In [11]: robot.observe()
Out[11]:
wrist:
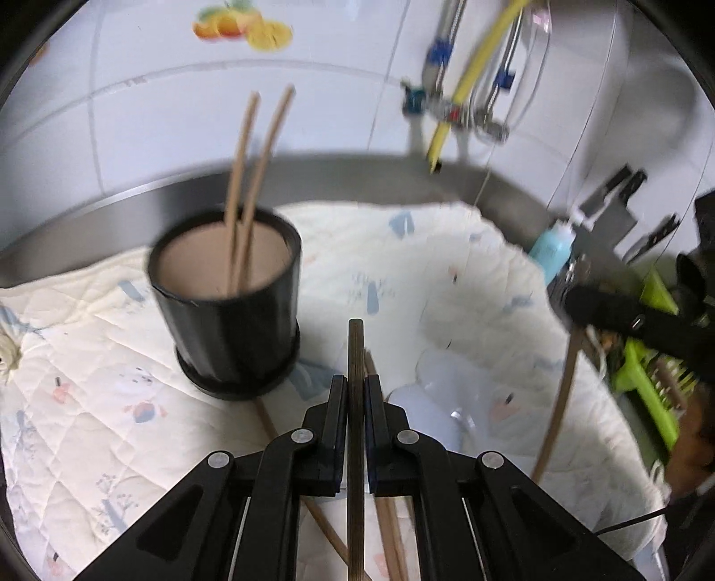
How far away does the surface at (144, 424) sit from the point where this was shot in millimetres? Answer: 156 mm
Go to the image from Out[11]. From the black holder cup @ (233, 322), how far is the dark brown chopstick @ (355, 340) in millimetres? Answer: 66 mm
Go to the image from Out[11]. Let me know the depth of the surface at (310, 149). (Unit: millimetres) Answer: 285 mm
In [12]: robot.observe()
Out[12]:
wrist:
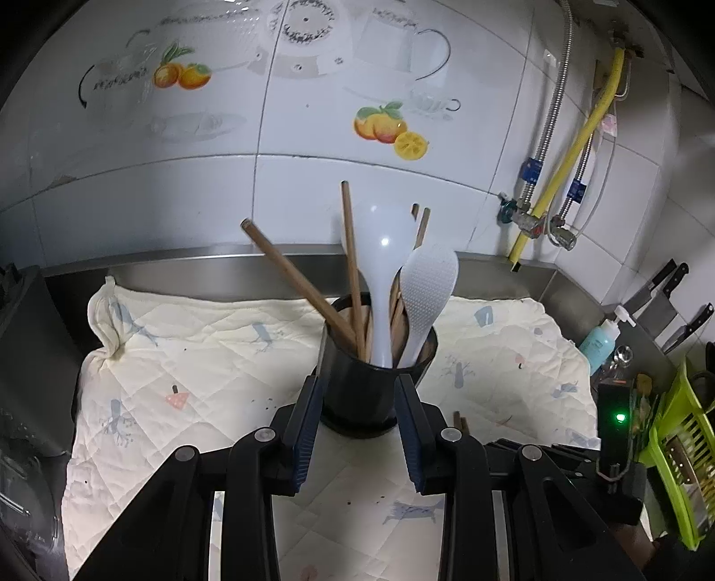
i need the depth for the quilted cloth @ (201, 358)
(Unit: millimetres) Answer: 290 mm
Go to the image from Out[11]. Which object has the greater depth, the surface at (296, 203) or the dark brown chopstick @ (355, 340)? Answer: the surface at (296, 203)
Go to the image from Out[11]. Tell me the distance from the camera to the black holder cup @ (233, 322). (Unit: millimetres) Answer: 137 mm
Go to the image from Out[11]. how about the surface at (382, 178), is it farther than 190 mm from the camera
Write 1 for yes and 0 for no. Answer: 1
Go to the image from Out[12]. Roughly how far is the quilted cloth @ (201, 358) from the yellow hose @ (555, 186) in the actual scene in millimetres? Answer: 596 mm
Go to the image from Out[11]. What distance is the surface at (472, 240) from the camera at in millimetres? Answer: 425 mm
